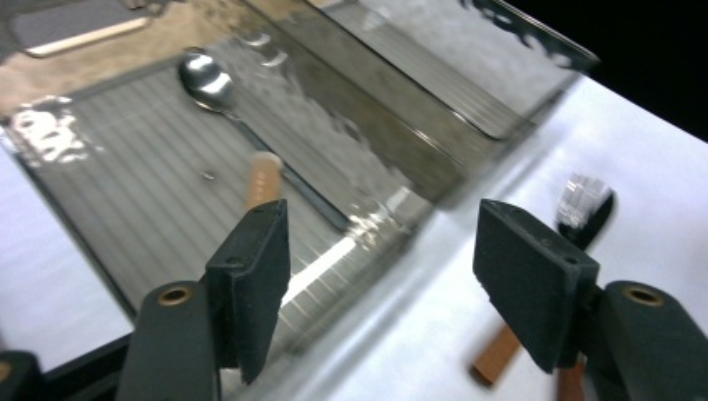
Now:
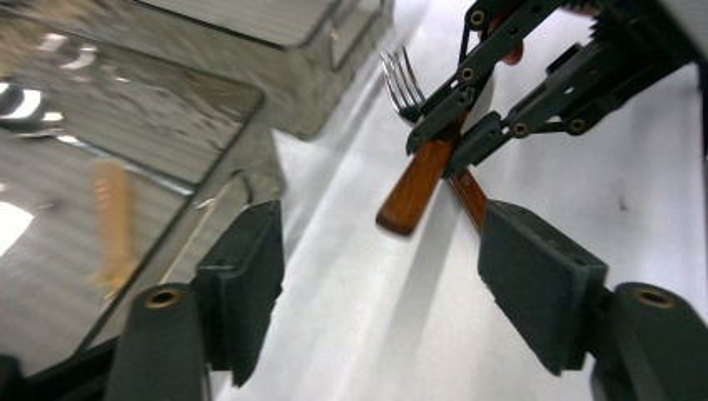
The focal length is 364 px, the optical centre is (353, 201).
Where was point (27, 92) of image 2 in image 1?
[221, 72]
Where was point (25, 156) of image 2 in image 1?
[198, 123]
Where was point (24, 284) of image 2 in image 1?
[167, 237]
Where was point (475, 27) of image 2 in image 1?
moved
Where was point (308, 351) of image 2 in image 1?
out of view
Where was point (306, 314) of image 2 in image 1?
[405, 375]
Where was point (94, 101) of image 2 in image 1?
[270, 100]
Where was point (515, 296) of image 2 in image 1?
on the gripper
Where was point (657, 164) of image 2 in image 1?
out of view
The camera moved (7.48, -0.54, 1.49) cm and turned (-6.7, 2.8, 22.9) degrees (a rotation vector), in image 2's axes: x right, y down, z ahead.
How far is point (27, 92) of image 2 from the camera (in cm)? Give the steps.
Same point in image 1: (221, 72)
Lens distortion: small
With the camera's turn undone = (221, 72) rotated by (6.7, -2.8, -22.9) degrees = (144, 90)
Shift in x = 144 - 27 = 117 px
Pixels from centre = 144 - 353 = -209 px
Depth = (focal length * move right - pixels from centre * move ahead) / shift = (364 * 7.48 - (-209) * 1.49) / 117 = (2722.72 - (-311.41)) / 117 = 3034.13 / 117 = 25.9 cm
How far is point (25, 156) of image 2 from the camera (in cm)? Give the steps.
Same point in image 1: (198, 123)
Lens distortion: small
With the camera's turn undone = (198, 123) rotated by (6.7, -2.8, -22.9) degrees = (145, 150)
Shift in x = 145 - 25 = 120 px
Pixels from centre = 145 - 353 = -208 px
Depth = (focal length * move right - pixels from centre * move ahead) / shift = (364 * 7.48 - (-208) * 1.49) / 120 = (2722.72 - (-309.92)) / 120 = 3032.64 / 120 = 25.3 cm
